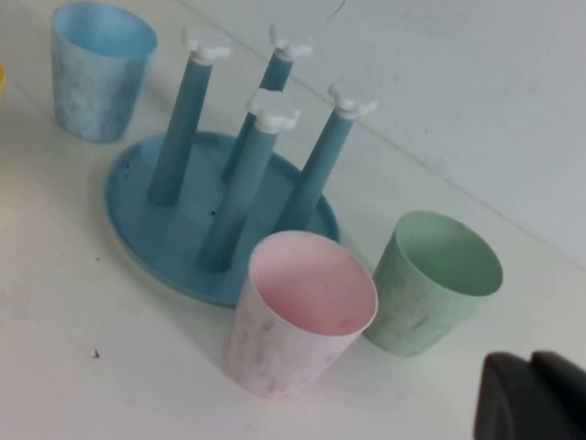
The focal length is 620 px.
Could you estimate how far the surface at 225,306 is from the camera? about 42.1 centimeters
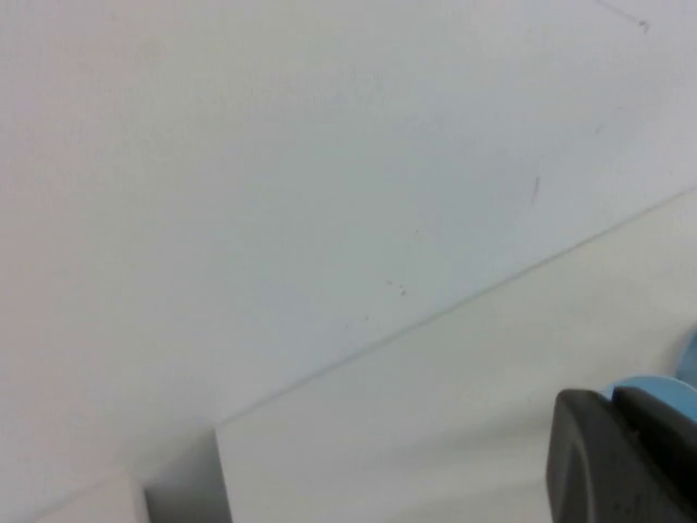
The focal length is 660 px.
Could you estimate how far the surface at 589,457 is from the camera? about 8.8 centimeters
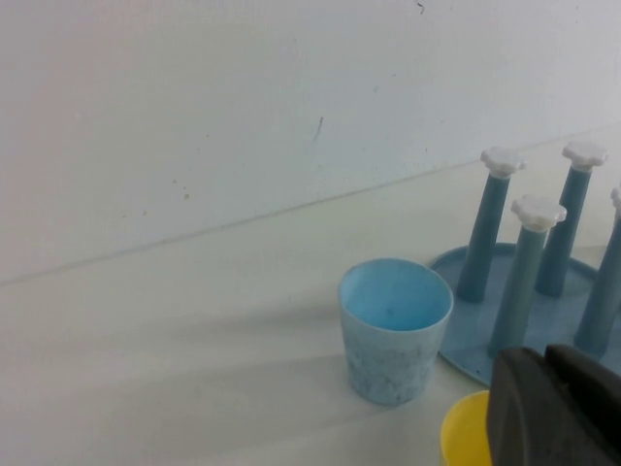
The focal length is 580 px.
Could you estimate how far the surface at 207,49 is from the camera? about 51.5 centimeters
